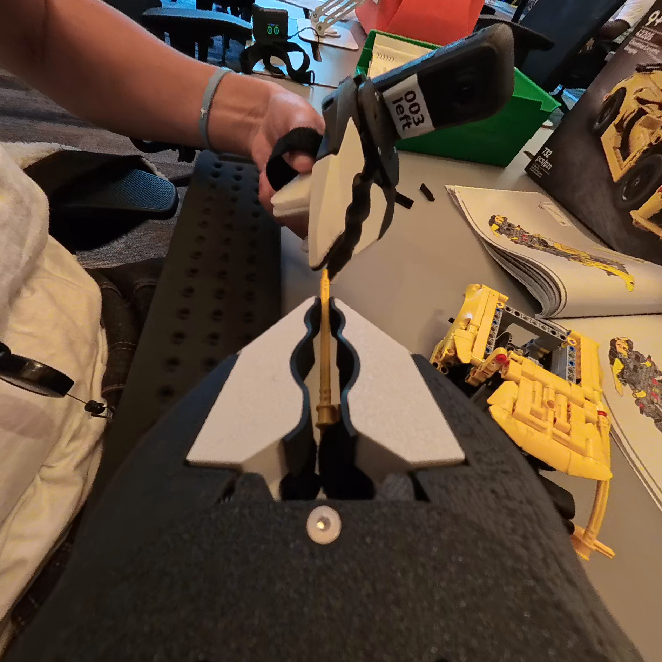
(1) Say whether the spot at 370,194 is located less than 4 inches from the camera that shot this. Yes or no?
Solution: No
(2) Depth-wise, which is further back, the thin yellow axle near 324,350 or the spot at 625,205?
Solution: The spot at 625,205
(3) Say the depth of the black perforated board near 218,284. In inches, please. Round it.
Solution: 9 inches
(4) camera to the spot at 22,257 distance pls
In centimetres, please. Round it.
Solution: 19 centimetres
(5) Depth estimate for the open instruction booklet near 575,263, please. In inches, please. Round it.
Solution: 13 inches
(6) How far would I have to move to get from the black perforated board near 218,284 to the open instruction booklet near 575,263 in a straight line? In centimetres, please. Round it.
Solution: 38 centimetres
